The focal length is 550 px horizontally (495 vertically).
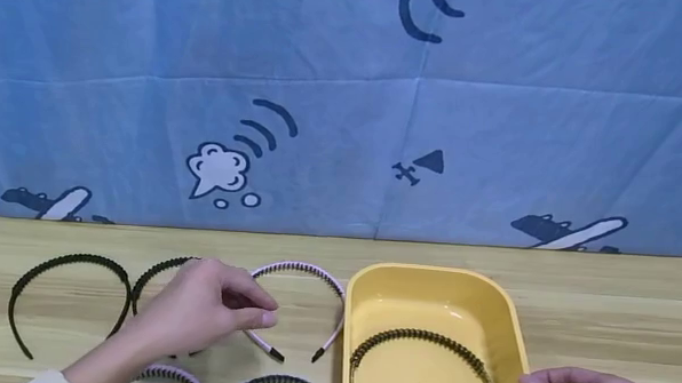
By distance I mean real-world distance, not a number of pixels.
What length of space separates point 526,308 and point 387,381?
0.20 metres

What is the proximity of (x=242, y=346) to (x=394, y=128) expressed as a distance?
298 mm

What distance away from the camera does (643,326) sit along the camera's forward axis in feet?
2.15

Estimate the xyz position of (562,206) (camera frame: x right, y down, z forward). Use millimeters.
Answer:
(242, 23, 679)

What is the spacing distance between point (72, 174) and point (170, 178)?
12.3 centimetres

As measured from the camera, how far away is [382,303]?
0.59 metres

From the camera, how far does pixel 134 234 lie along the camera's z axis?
67.0cm

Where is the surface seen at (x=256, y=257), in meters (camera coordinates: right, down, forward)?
(-0.105, 0.090, 0.668)

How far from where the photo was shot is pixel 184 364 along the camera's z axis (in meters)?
0.54

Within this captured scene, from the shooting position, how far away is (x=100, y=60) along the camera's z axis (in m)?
0.53

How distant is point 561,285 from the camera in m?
0.69

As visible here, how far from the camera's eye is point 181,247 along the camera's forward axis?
66.4 centimetres

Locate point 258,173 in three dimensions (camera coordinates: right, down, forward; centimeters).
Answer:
(-9.6, -2.3, 63.4)

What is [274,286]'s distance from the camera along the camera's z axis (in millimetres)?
635

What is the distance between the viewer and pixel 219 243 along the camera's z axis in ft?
2.25

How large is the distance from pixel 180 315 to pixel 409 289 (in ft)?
0.90
